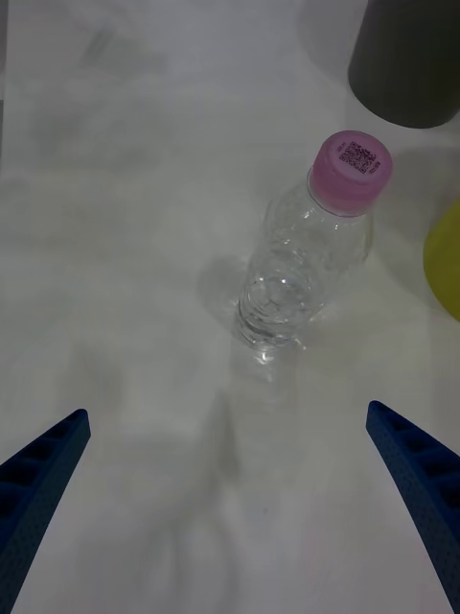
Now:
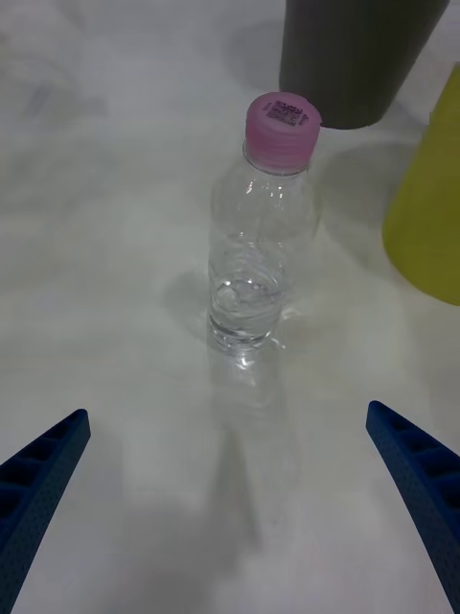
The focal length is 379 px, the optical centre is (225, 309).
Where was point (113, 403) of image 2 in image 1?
[135, 375]
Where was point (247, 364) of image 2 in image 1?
[267, 359]
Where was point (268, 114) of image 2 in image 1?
[341, 156]
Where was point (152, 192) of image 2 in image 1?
[201, 167]
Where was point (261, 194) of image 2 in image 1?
[316, 223]
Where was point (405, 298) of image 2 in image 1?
[433, 320]
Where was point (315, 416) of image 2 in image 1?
[322, 420]
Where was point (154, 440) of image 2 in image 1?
[169, 416]
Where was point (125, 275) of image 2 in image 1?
[162, 251]
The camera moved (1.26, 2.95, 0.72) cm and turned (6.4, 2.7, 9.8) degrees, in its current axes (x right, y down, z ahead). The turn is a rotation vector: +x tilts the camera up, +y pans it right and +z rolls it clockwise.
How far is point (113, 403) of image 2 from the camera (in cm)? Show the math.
Match in image 1: (135, 375)
Lens distortion: small
Without the rotation = (135, 375) rotated by (-6.4, -2.7, -9.8) degrees = (130, 437)
Shift in y = 437 - 403 = 34 px
Pixels from centre = 437 - 309 = 128 px
Depth = (focal length * move down - pixels from centre * move ahead) / shift = (379 * 2.95 - 128 * 0.72) / 34 = (1118.05 - 92.16) / 34 = 1025.89 / 34 = 30.2 cm
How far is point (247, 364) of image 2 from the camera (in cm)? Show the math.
Match in image 1: (267, 359)
Lens distortion: small
Without the rotation = (267, 359) rotated by (-6.4, -2.7, -9.8) degrees = (261, 396)
Shift in y = 396 - 364 = 32 px
Pixels from centre = 396 - 309 = 87 px
Depth = (focal length * move down - pixels from centre * move ahead) / shift = (379 * 2.95 - 87 * 0.72) / 32 = (1118.05 - 62.64) / 32 = 1055.41 / 32 = 33.0 cm
